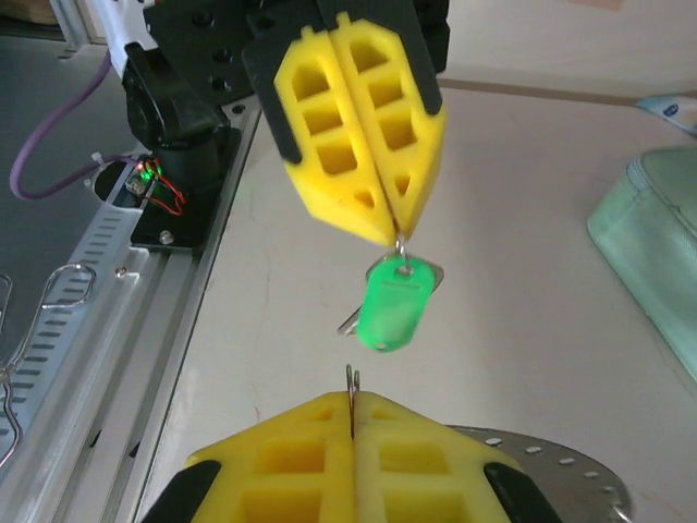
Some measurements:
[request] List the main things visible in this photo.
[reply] Robot arm, yellow grippers, green tag, green pouch, purple cable, perforated metal disc
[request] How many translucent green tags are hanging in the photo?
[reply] There is one translucent green tag.
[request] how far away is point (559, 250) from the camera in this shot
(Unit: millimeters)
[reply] 449
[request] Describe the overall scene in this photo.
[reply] Two yellow grippers with black mounts face each other over a pale tabletop, and the upper one holds a ring with a green tag and metal pieces hanging from it. A metal rail and a purple cable are on the left. A pale green pouch sits on the right, and part of a perforated metal disc shows near the bottom.
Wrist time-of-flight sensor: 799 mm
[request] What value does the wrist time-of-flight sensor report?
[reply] The wrist time-of-flight sensor reports 799 mm.
